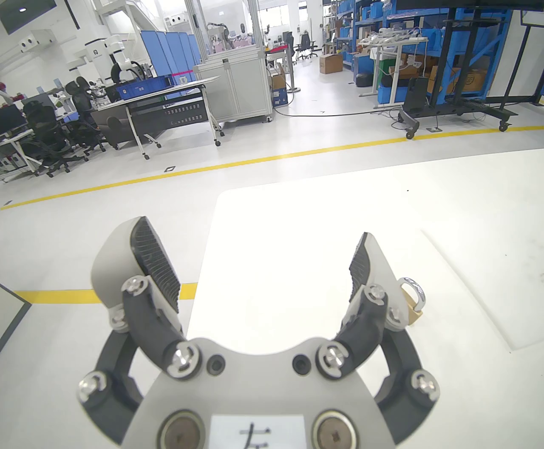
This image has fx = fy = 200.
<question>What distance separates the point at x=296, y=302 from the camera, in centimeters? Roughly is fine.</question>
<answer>29</answer>
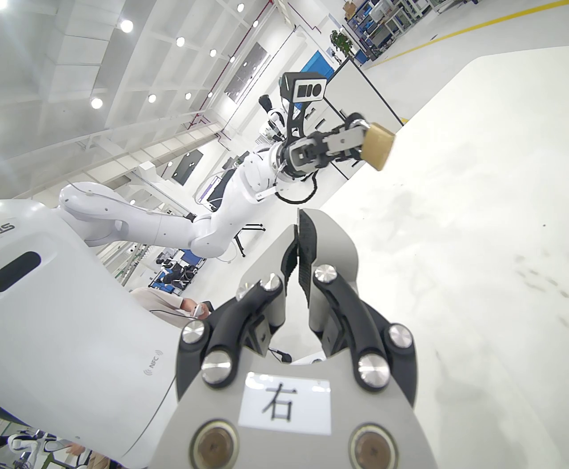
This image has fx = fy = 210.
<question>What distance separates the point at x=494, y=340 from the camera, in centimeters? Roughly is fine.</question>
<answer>18</answer>
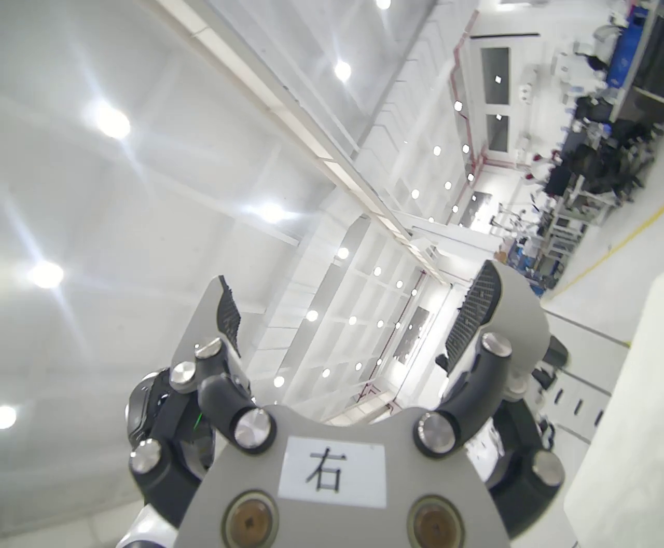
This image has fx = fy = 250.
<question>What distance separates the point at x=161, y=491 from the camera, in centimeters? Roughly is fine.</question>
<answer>6</answer>
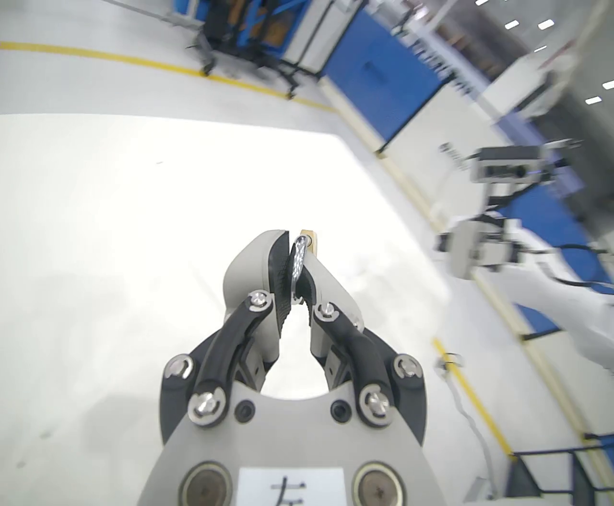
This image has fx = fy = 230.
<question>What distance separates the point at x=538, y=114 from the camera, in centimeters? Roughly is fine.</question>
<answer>354</answer>
